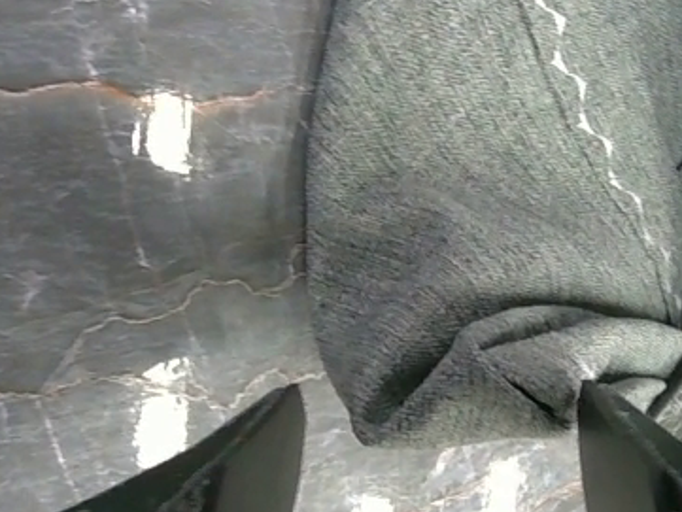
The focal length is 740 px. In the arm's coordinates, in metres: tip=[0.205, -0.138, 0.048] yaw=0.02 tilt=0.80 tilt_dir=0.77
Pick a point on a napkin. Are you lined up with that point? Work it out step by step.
Napkin: at (494, 140)
Spot straight below the gripper: (355, 352)
Gap right in the picture: about 0.047 m
Gap up in the picture: about 0.044 m
Picture right, in the arm's axes = (cos(yaw), sin(yaw)) = (cos(0.02), sin(0.02)) = (1.000, 0.020)
Picture up, in the arm's axes = (-sin(yaw), cos(yaw)) = (-0.020, 1.000)
Move = gap right * picture right + gap up * picture up = 0.047 * (1.000, 0.020) + 0.044 * (-0.020, 1.000) = (0.046, 0.045) m
Target = tip + move = (0.205, -0.138) + (0.046, 0.045) = (0.251, -0.093) m
Length of the move = sqrt(0.046^2 + 0.045^2) = 0.064 m
Lined up (within 0.02 m)? 0.064 >= 0.02, so no
